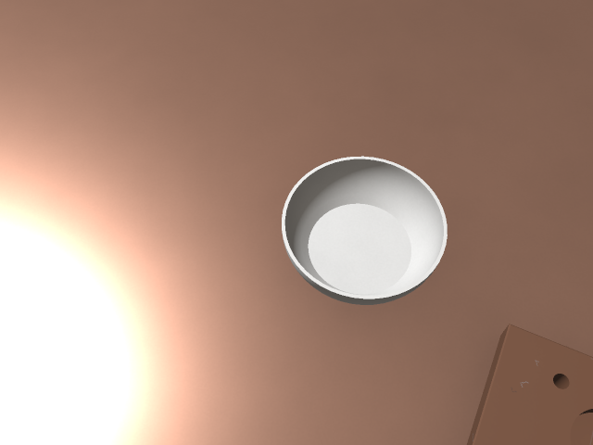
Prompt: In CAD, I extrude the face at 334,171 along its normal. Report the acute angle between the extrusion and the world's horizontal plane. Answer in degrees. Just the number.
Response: 12

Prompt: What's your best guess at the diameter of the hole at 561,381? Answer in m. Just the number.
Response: 0.005

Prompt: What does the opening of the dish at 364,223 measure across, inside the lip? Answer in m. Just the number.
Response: 0.058

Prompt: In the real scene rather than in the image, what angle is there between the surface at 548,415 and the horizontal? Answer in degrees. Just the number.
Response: 0

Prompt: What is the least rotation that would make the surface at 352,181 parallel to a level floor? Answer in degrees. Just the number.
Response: 61

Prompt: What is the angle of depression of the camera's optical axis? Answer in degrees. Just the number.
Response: 59

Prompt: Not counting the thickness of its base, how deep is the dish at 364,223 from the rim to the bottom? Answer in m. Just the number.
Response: 0.018

